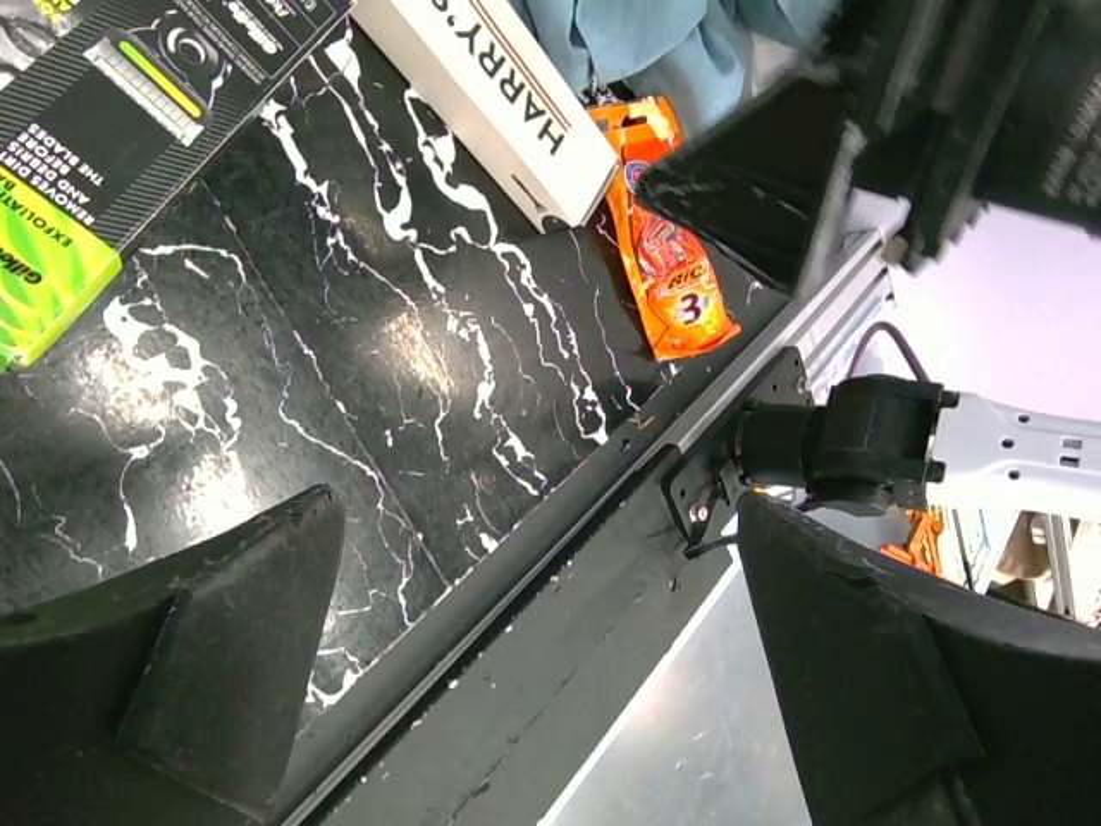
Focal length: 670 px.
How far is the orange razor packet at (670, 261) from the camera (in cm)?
43.0
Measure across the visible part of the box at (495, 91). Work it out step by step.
Real size ≈ 6.3 cm
Endpoints: (452, 128), (542, 51)
Size in pixels = √((542 - 452)² + (128 - 51)²) = 118 px
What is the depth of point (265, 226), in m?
0.294
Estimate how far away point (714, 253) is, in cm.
51.0
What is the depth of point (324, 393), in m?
0.314
